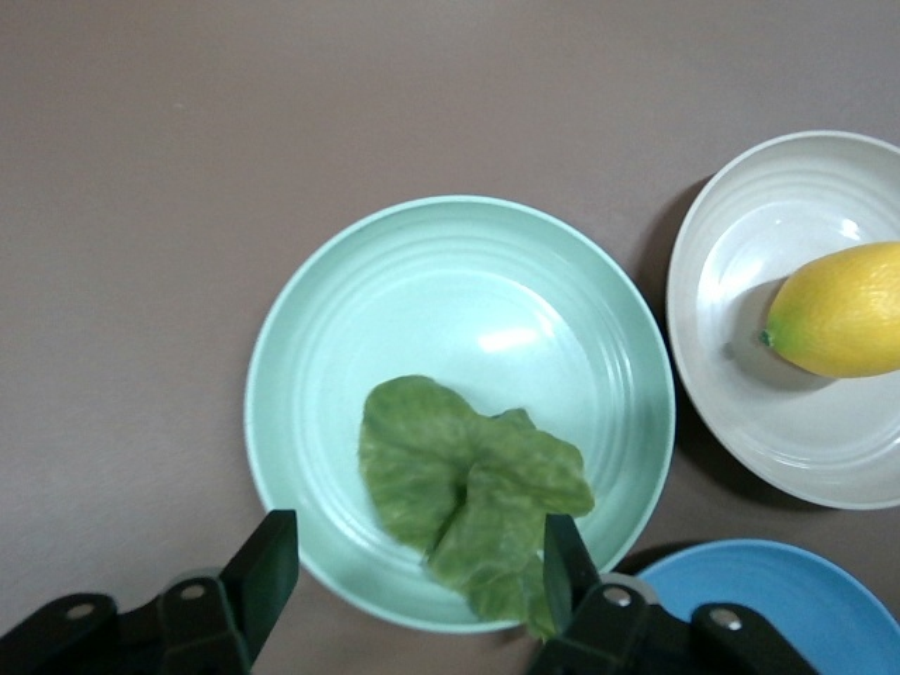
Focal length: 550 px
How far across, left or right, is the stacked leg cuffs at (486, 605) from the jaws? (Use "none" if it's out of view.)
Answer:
none
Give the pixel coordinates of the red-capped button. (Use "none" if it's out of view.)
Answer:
none
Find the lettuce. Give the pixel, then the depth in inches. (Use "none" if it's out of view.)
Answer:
(467, 492), 9.8 inches
